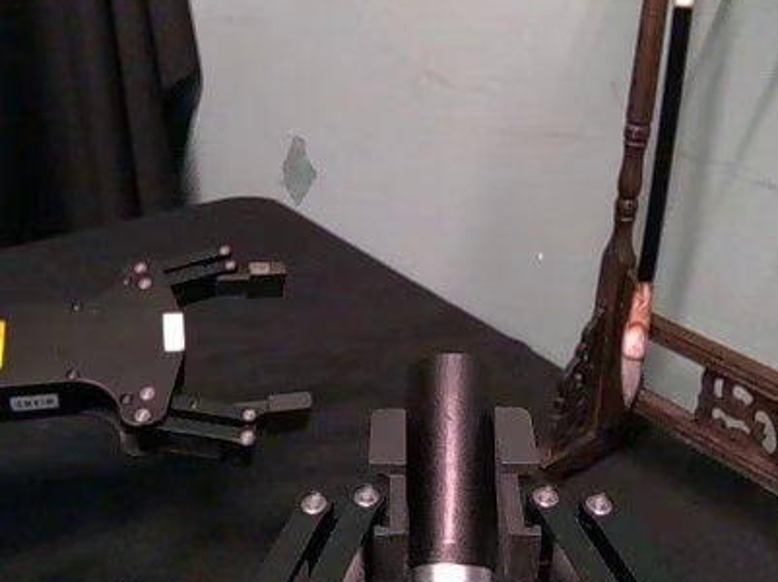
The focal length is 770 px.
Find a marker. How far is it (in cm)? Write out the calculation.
Pixel: (451, 470)
Opposite edges: (406, 473), (497, 473)
Size in pixels = 497 − 406 = 91 px
Real size ≈ 1.7 cm
Distance = focal length × real size / size in pixels = 770 × 1.7 / 91 = 14.4 cm
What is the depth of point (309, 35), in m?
0.72
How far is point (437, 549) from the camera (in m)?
0.14
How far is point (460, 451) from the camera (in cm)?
14.5
